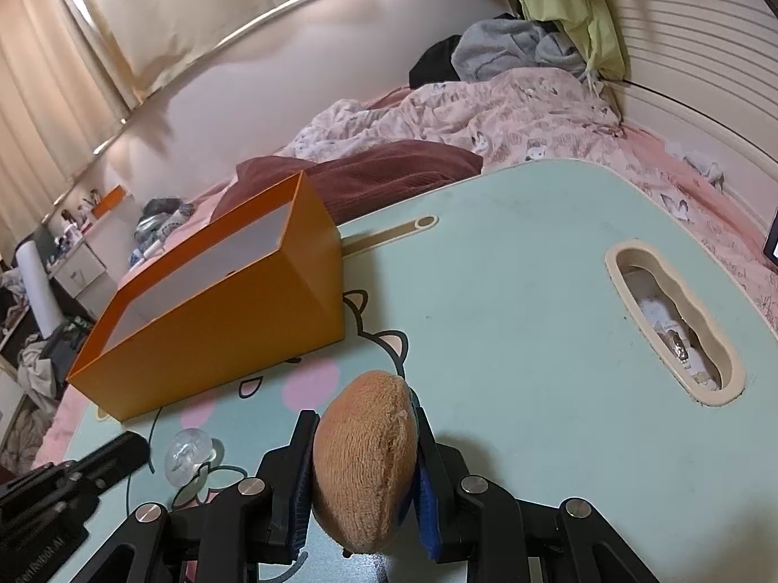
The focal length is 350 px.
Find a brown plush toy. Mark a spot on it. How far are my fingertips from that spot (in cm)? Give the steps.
Where the fingertips would meet: at (364, 425), depth ~ 12.9 cm
Brown plush toy: at (365, 439), depth ~ 8.6 cm
Forward = object depth - fingertip depth = 8.6 - 12.9 = -4.3 cm
Right of the fingertips ~ 0.0 cm
Down from the fingertips ~ -0.9 cm
Distance = sqrt(forward**2 + right**2 + down**2) = sqrt((-4.3)**2 + 0.0**2 + (-0.9)**2) = 4.4 cm
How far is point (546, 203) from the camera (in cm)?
20.3
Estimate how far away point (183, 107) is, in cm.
108.0
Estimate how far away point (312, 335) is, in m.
0.19
